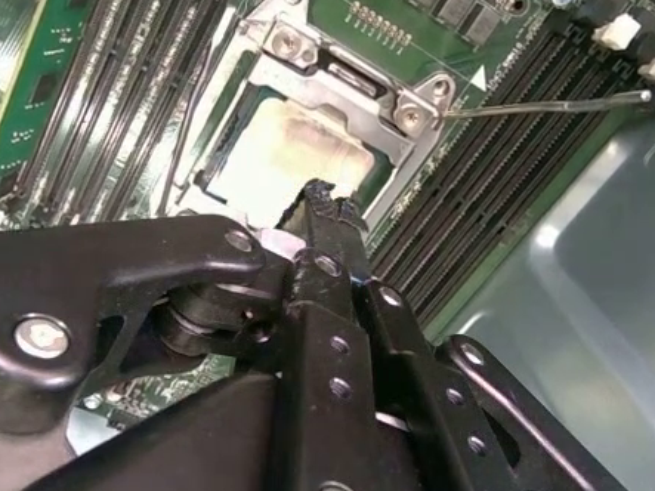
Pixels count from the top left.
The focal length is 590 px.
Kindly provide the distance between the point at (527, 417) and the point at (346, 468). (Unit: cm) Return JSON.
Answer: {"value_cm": 5.3}
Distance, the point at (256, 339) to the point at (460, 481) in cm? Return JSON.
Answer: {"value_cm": 4.9}
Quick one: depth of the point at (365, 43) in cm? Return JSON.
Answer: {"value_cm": 18.5}
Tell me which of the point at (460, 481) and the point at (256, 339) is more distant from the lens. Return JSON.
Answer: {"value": "point at (256, 339)"}
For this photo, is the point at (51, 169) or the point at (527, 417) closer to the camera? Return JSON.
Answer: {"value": "point at (527, 417)"}
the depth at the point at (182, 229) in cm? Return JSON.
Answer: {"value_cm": 10.5}
